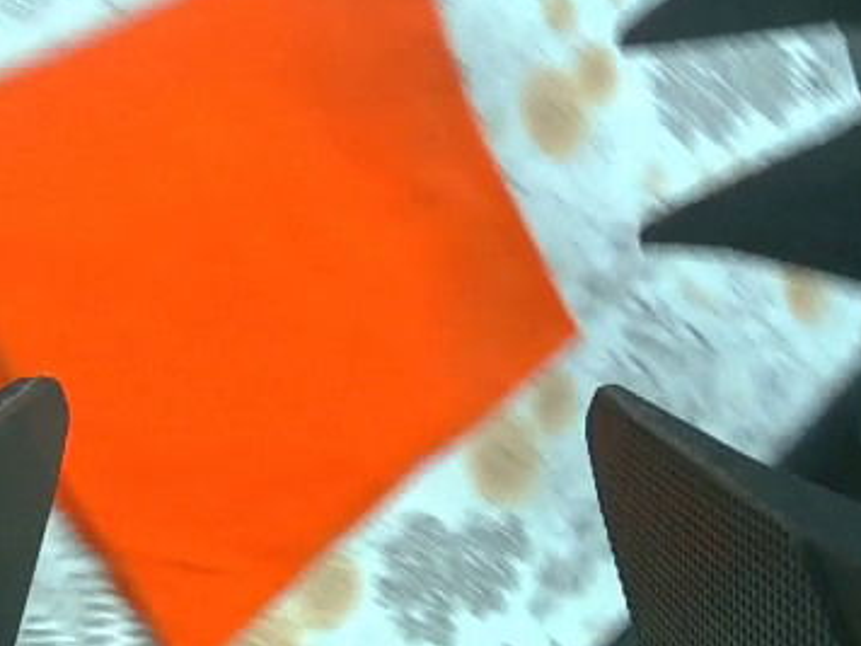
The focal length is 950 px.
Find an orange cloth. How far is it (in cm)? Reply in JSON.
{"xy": [230, 218], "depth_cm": 34.9}
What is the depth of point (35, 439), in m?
0.138
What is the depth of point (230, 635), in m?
0.338
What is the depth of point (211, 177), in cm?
34.7
